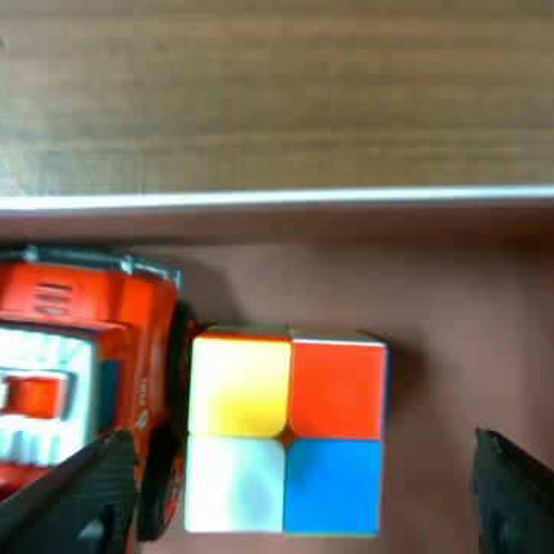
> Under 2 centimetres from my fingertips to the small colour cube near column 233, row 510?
No
